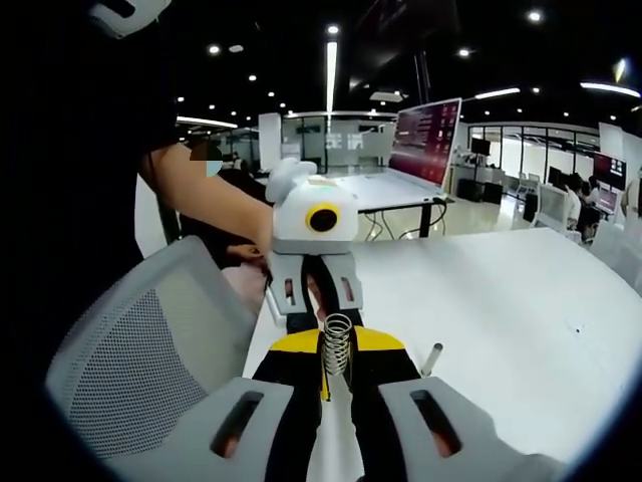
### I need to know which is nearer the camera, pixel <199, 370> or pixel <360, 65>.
pixel <199, 370>

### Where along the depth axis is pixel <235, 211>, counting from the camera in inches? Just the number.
10.0

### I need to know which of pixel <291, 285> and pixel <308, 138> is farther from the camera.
pixel <308, 138>

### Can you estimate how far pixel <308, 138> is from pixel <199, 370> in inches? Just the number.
227.3

